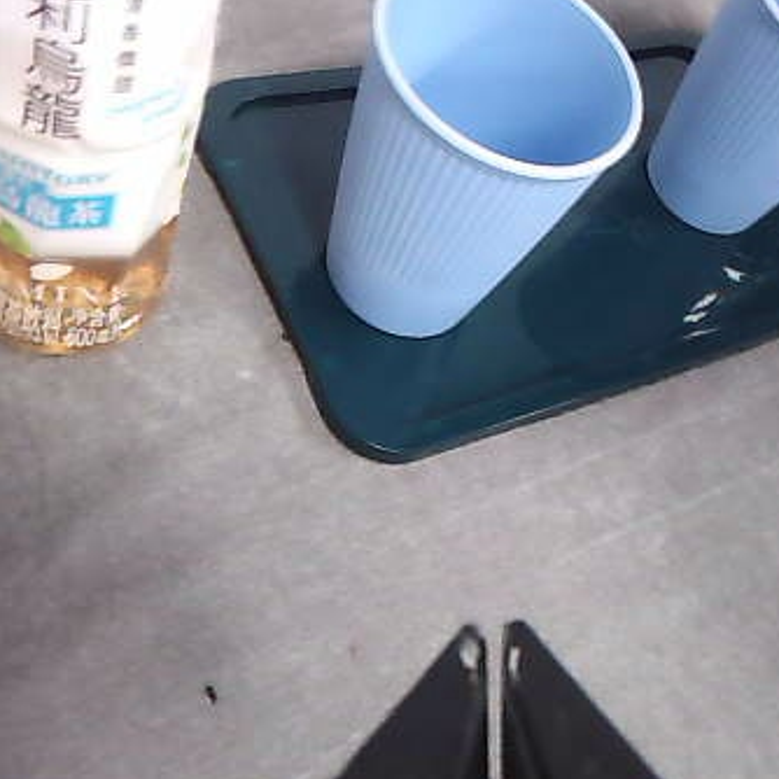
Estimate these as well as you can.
**Question:** In a left-to-right scan of the image, is the tray located at (630, 297) met after or before the midpoint?
**Answer:** after

**Question:** If something struck the tray located at (630, 297) on its left as seen in the photo, would the tray located at (630, 297) move toward the middle or the edge of the frame?
**Answer:** the edge

